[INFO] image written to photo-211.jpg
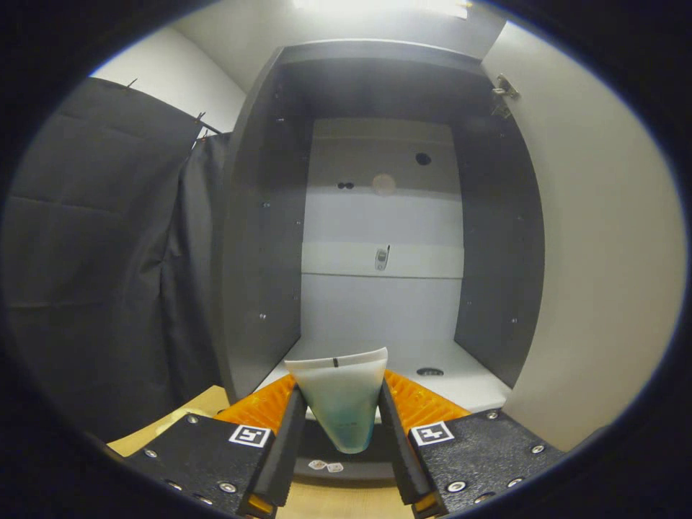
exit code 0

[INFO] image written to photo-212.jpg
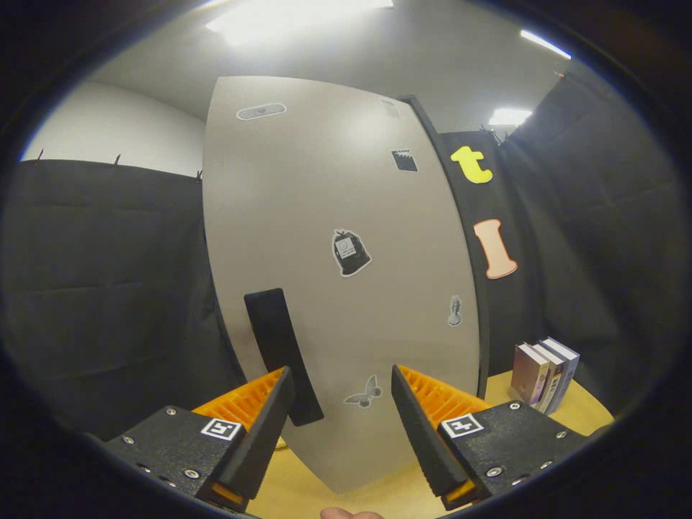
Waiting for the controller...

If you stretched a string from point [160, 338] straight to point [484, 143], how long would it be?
199.3 cm
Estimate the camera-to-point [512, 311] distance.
88.9 cm
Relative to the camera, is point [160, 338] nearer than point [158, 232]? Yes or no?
yes
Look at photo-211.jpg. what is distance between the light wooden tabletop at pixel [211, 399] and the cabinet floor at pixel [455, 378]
69.8 cm
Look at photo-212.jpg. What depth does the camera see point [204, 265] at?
103.4 cm
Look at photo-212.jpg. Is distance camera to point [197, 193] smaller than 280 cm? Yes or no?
yes
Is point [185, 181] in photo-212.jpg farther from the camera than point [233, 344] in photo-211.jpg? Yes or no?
yes
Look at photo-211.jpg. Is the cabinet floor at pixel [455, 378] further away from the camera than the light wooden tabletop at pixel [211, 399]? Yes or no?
no
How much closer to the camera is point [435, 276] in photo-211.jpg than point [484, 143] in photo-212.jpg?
62.1 cm
